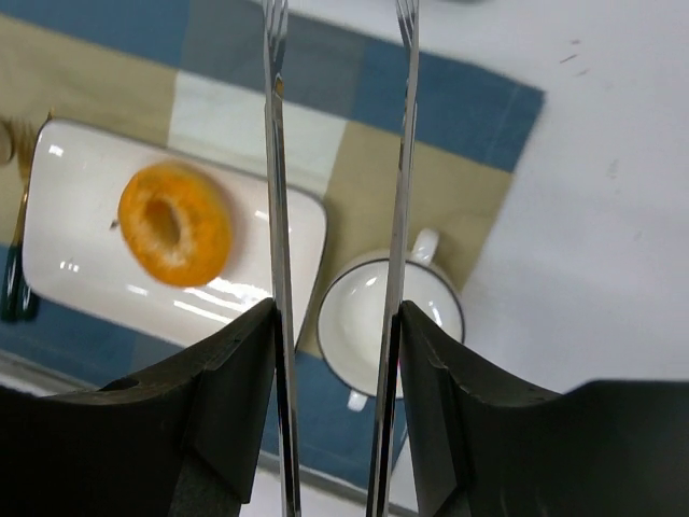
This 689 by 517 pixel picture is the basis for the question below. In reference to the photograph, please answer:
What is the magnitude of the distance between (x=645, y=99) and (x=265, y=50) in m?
0.28

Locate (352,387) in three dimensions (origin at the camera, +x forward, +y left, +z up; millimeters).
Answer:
(314, 1, -98)

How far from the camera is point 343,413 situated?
0.37 metres

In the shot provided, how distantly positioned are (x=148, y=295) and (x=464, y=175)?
285 mm

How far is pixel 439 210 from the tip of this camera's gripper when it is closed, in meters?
0.20

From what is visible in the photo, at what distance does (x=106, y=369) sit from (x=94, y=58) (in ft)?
0.90

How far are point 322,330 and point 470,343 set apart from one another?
0.416 feet

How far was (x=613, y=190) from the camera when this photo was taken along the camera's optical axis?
0.31 m

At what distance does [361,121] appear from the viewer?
0.32 metres

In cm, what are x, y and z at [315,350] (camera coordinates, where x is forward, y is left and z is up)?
(36.2, 3.3, -8.1)

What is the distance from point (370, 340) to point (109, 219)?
0.808 feet

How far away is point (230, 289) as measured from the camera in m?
0.35

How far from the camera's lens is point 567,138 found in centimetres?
31.1

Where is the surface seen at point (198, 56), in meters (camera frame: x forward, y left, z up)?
(0.323, 0.120, 0.154)

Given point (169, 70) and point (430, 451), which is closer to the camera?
point (430, 451)

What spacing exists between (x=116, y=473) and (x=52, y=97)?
40.0 cm

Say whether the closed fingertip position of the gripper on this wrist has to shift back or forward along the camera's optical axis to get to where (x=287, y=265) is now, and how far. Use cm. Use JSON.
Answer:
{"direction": "forward", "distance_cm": 18.2}

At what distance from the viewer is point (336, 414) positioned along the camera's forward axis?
37.2 cm

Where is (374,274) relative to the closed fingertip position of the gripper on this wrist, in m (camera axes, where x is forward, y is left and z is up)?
(0.167, -0.021, 0.005)

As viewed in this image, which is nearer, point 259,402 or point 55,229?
point 259,402

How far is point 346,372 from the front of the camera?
31.8cm

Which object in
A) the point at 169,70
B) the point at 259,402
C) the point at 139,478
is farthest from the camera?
the point at 169,70

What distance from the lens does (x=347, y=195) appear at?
0.33 metres

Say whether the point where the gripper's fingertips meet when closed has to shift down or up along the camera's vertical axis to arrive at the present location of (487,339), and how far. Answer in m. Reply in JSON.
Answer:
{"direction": "down", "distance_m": 0.050}

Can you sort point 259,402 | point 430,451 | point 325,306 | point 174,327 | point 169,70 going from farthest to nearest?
1. point 174,327
2. point 169,70
3. point 325,306
4. point 259,402
5. point 430,451

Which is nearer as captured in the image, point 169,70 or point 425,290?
point 425,290

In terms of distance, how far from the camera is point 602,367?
33.9 centimetres
